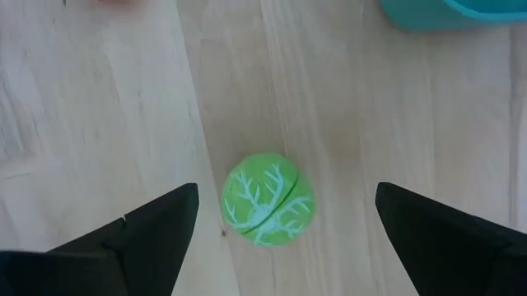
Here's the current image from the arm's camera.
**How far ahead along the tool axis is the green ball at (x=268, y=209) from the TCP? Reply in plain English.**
For the fingertips to be even with the green ball at (x=268, y=209), the arm must advance 0.6 inches.

